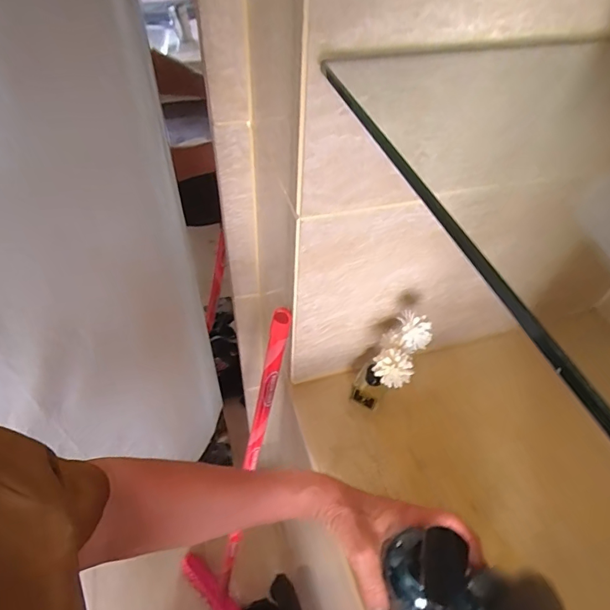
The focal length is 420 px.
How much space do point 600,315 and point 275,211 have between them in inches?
19.28

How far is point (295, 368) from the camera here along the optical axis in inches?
21.20

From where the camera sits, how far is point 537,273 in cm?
52.3

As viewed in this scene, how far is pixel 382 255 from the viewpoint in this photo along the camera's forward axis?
425mm

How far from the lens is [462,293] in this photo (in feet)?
1.719

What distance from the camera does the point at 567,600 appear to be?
414mm

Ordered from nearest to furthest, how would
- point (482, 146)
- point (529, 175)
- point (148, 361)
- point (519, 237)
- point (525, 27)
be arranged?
point (525, 27) < point (482, 146) < point (529, 175) < point (519, 237) < point (148, 361)

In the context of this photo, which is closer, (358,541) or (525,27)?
(525,27)

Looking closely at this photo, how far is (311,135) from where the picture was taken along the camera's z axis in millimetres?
306

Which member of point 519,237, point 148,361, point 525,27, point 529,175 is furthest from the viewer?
point 148,361

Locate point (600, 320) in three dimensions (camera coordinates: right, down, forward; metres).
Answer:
(0.429, 0.022, 0.616)

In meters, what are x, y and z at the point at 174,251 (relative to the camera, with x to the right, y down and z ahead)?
(-0.155, -0.064, 0.502)

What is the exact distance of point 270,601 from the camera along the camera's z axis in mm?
1037

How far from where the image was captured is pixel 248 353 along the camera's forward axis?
2.578 feet

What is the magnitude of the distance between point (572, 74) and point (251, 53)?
27.5 centimetres

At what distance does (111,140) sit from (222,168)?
237mm

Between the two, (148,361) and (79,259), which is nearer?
(79,259)

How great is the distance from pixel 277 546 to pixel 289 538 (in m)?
0.036

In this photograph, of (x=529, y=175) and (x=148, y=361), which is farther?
(x=148, y=361)

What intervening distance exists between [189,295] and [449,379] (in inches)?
14.70

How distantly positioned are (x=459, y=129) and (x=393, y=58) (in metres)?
0.090

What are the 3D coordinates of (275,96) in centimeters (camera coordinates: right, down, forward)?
(-3.2, -22.5, 45.8)

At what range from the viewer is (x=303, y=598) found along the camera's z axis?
103.9cm
